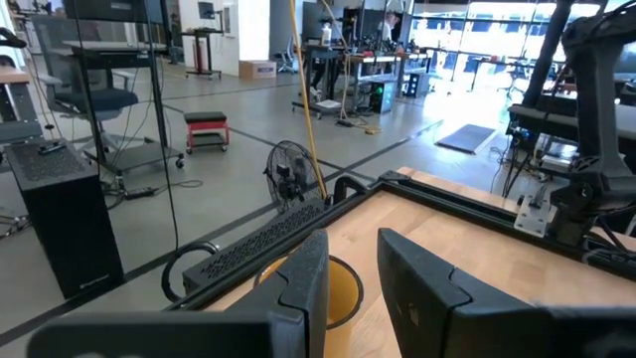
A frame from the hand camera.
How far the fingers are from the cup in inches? 10.6 inches, roughly.
